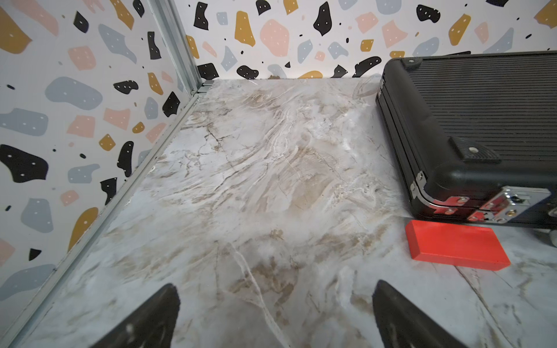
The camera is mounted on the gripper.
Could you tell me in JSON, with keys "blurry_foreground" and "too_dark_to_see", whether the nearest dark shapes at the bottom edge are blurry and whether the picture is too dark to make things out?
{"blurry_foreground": true, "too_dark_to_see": false}
Find the depth of the red block @ [455, 246]. Roughly is fine.
15 centimeters.
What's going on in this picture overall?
A black hard-sided case with metal fittings sits on a marble-patterned surface, with a red rectangular block just in front of it. Walls with a colourful terrazzo-like pattern stand behind and to the left, and two dark, blurry gripper fingers show at the bottom edge.
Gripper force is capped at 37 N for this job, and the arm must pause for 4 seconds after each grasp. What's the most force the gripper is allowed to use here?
The gripper force is capped at 37 N.
Tell me the distance from the camera to the spot at [166, 273]. Roughly is fine.
18 centimeters.
Which is at less depth: the spot at [206, 64] or the spot at [308, 298]?
The spot at [308, 298].
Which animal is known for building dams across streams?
Beavers are known for building dams across streams.
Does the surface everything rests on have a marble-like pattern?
Yes, it has marble-like veining.
